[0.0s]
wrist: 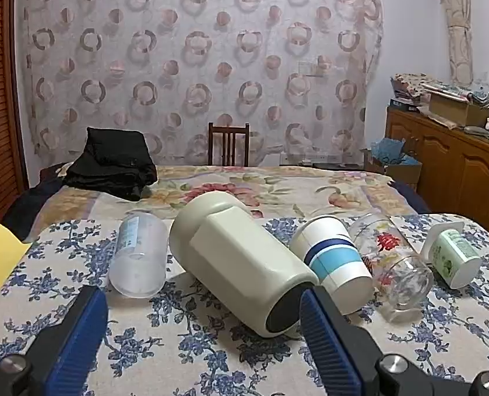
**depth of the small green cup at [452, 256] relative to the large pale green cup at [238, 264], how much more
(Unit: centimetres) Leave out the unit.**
6.4

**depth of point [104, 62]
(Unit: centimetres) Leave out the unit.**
188.7

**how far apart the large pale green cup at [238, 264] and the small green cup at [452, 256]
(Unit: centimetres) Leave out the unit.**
24.8

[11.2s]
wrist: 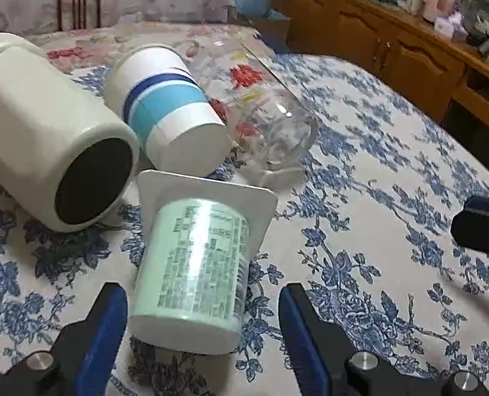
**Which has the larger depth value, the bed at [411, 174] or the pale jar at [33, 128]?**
bed

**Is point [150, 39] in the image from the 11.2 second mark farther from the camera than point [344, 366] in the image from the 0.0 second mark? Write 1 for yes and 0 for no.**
1

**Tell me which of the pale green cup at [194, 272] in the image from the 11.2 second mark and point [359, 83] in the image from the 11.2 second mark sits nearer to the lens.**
pale green cup at [194, 272] in the image from the 11.2 second mark

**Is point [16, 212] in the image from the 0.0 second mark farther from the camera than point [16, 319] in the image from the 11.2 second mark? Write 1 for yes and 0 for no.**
1

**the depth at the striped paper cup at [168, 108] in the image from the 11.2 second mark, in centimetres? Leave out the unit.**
20.4

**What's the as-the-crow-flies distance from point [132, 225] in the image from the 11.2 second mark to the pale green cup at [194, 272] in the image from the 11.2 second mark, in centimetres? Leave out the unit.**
8.7

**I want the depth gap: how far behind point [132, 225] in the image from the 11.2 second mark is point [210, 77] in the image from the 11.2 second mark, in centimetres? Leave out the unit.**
5.6

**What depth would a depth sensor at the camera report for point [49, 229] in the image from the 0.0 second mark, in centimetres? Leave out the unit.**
43.4

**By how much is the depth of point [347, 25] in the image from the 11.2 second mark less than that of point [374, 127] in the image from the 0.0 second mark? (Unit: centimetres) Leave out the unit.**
79.2

